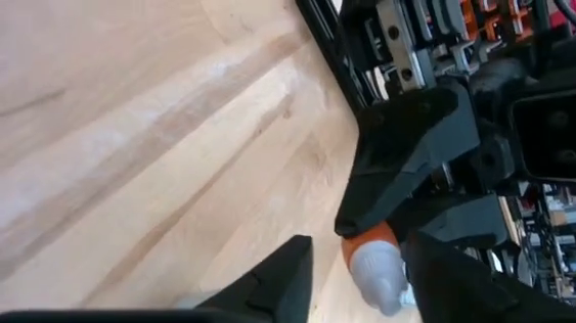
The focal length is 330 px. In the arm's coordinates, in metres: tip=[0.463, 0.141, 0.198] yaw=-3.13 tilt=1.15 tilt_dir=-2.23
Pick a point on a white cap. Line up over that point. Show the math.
White cap: at (379, 278)
Spot straight below the gripper: (101, 288)
Gap right in the image ≈ 0.006 m
Gap up in the image ≈ -0.012 m, ignoring height (the point only appears above the landing spot because of the viewpoint)
Image right, in the arm's axes = (cos(yaw), sin(yaw)) = (cos(-3.13), sin(-3.13)) = (-1.000, -0.012)
Image up, in the arm's axes = (-sin(yaw), cos(yaw)) = (0.012, -1.000)
Move = gap right · image right + gap up · image up = 0.006 · (-1.000, -0.012) + (-0.012) · (0.012, -1.000) = (-0.006, 0.012) m
Goal = tip + move = (0.463, 0.141) + (-0.006, 0.012) = (0.457, 0.153) m
Length of the move = √((-0.006)² + 0.012²) = 0.013 m
Already lined up (within 0.02 m)? 0.013 < 0.02, so yes
